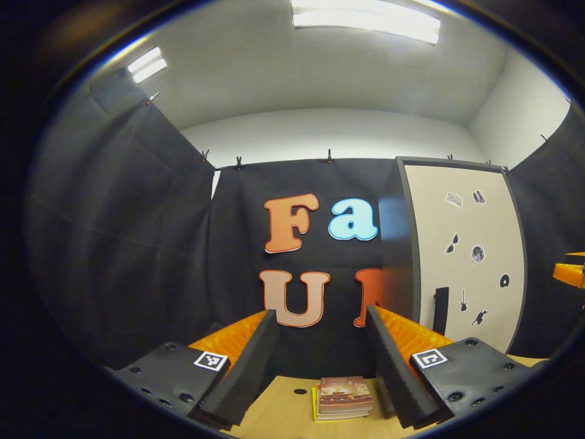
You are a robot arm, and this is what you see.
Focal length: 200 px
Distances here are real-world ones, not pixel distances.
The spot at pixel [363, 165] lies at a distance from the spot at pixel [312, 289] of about 76 cm.
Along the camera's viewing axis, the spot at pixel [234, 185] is 106 cm out.
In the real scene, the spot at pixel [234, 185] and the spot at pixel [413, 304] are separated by 104 cm, point to point.
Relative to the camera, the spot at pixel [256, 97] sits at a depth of 189 cm.
